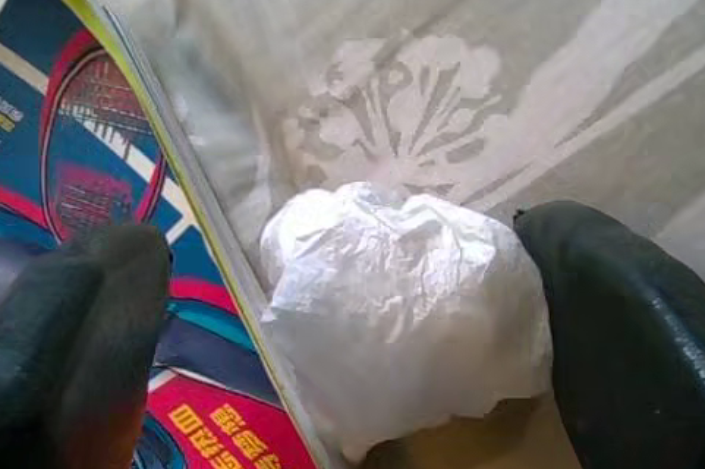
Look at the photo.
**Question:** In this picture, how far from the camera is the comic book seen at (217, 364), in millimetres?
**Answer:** 117

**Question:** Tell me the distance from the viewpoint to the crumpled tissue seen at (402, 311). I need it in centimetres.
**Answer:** 8

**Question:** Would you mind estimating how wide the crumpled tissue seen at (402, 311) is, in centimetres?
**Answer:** 4

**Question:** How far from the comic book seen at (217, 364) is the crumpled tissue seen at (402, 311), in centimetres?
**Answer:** 5

